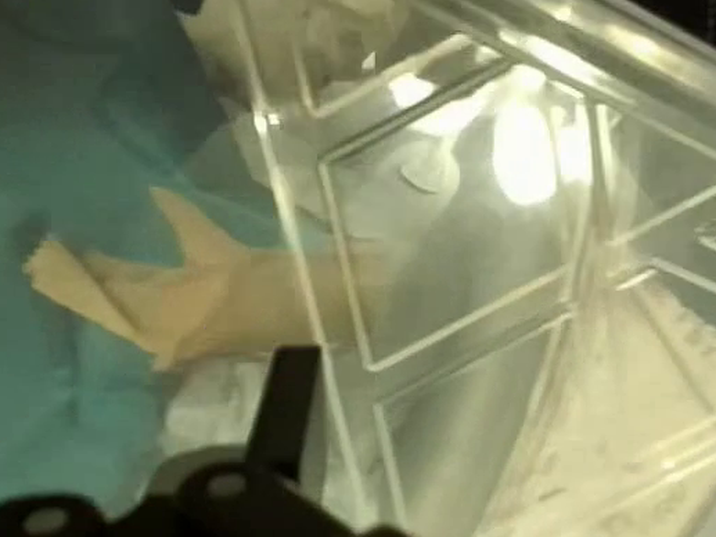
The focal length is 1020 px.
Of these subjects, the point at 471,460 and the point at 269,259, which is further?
the point at 471,460

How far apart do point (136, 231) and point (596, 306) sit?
0.138m

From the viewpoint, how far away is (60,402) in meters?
0.292

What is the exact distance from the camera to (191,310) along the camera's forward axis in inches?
11.40

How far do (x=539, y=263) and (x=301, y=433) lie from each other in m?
0.182

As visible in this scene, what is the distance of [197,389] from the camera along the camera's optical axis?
30.1cm

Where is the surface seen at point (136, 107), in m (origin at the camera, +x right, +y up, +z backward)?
(-0.057, 0.042, -0.265)

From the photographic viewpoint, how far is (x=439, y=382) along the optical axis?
0.309m

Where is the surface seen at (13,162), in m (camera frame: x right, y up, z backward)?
(-0.089, 0.027, -0.267)

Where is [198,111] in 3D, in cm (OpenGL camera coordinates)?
(-4.1, 4.1, -26.7)

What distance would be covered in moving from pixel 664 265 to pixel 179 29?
0.516 ft

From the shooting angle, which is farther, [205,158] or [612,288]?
[612,288]

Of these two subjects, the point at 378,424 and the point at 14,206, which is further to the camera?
the point at 378,424

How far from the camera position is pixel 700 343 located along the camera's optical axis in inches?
12.52

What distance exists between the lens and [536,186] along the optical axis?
28.9cm

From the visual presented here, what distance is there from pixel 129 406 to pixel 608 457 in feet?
0.505

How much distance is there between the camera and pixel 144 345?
291mm

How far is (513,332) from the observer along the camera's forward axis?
12.08 inches

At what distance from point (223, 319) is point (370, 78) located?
81 mm

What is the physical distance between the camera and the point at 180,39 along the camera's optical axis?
0.260 metres

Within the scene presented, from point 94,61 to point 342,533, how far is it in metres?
0.184
